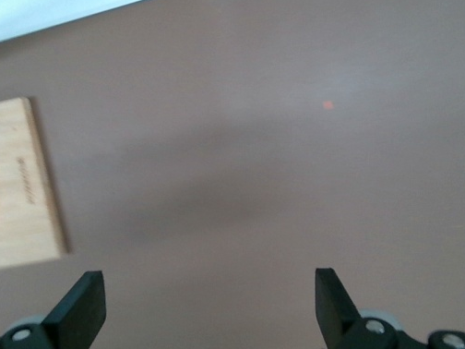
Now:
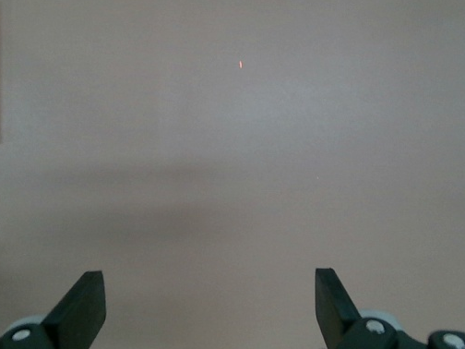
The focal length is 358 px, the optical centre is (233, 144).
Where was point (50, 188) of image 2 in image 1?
[136, 292]
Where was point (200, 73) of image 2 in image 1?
[280, 126]
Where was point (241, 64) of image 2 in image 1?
[328, 103]
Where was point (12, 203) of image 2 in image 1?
hidden
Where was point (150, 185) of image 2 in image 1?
[248, 270]
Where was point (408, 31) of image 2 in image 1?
out of view
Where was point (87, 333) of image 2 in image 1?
on the gripper
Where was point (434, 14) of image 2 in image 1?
out of view
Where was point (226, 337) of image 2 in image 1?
out of view
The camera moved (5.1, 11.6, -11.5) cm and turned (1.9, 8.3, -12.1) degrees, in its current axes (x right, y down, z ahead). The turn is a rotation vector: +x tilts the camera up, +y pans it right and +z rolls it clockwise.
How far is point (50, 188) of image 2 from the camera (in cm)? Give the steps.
Match in image 1: (136, 292)
Lens distortion: small
Without the rotation = (136, 292) rotated by (-1.9, -8.3, 12.1) degrees = (43, 284)
Shift in y = 284 − 188 = 96 px
Pixels from centre = 284 − 144 = 140 px
Depth = (focal length × move down − pixels from centre × move ahead) / shift = (358 × 11.6 − 140 × (-11.5)) / 96 = (4152.8 − (-1610)) / 96 = 5762.8 / 96 = 60.0 cm
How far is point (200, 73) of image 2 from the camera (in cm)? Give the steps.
Match in image 1: (280, 126)
Lens distortion: small
Without the rotation = (280, 126) rotated by (-1.9, -8.3, 12.1) degrees = (230, 143)
Shift in y = 143 − 73 = 70 px
Pixels from centre = 143 − 144 = -1 px
Depth = (focal length × move down − pixels from centre × move ahead) / shift = (358 × 11.6 − (-1) × (-11.5)) / 70 = (4152.8 − 11.5) / 70 = 4141.3 / 70 = 59.2 cm
